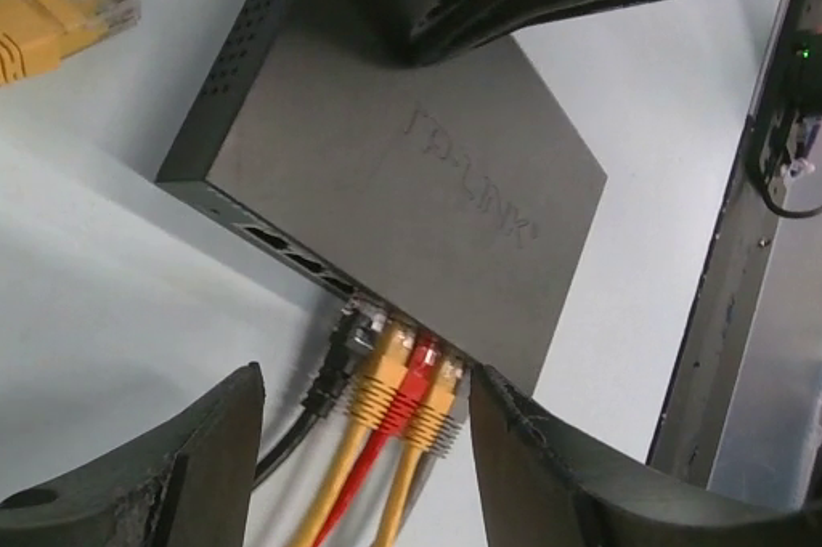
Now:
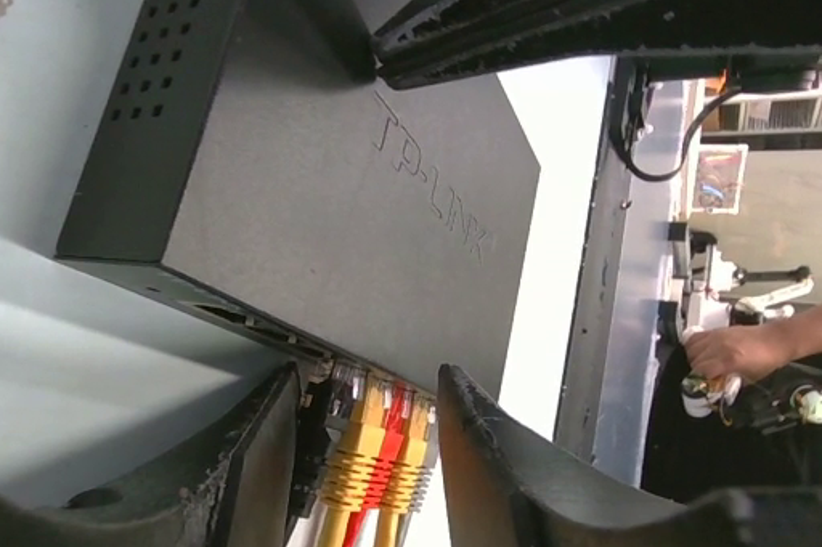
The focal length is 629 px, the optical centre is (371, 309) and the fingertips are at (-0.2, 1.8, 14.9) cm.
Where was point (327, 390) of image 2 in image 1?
[352, 319]
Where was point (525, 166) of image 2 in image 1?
[585, 171]
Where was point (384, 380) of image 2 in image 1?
[407, 325]
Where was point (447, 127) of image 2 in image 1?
[484, 124]
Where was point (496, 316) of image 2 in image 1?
[539, 300]
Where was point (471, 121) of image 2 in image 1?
[514, 122]
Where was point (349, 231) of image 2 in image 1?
[371, 190]
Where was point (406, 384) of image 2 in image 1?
[432, 335]
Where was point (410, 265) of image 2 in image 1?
[435, 232]
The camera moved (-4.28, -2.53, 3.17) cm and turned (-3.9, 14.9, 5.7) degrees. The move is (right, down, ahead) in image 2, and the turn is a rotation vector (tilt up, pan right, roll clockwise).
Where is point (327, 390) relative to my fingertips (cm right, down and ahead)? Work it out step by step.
Same point in image 1: (352, 319)
Lens distortion: small
Corrected for the turn = (352, 319) rotated by (3.9, -14.9, -5.7) degrees = (182, 286)
Shift in x = 182 - 327 = -145 px
Pixels from centre = 182 - 371 = -189 px
Depth = (focal length * move right - pixels from centre * move ahead) / shift = (629 * (-4.28) - (-189) * 3.17) / (-145) = (-2692.12 - (-599.13)) / (-145) = -2092.99 / (-145) = 14.4 cm
Right of the camera = (x - centre x) * depth / focal length = (327 - 371) * 14.4 / 629 = -1.0 cm
Down from the camera = (y - centre y) * depth / focal length = (390 - 309) * 14.4 / 629 = 1.9 cm
Offset = (right, down, depth) - fingertips = (-1.0, 1.9, 14.4) - (-0.2, 1.8, 14.9) = (-0.8, 0.1, -0.5) cm
Between the fingers? yes
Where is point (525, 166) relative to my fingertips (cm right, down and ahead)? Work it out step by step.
Same point in image 1: (585, 171)
Lens distortion: small
Corrected for the turn = (585, 171) rotated by (3.9, -14.9, -5.7) degrees = (400, 121)
Shift in x = 400 - 525 = -125 px
Pixels from centre = 400 - 371 = 29 px
Depth = (focal length * move right - pixels from centre * move ahead) / shift = (629 * (-4.28) - 29 * 3.17) / (-125) = (-2692.12 - 91.93) / (-125) = -2784.05 / (-125) = 22.3 cm
Right of the camera = (x - centre x) * depth / focal length = (525 - 371) * 22.3 / 629 = 5.5 cm
Down from the camera = (y - centre y) * depth / focal length = (166 - 309) * 22.3 / 629 = -5.1 cm
Offset = (right, down, depth) - fingertips = (5.5, -5.1, 22.3) - (-0.2, 1.8, 14.9) = (5.7, -6.9, 7.4) cm
Between the fingers? no
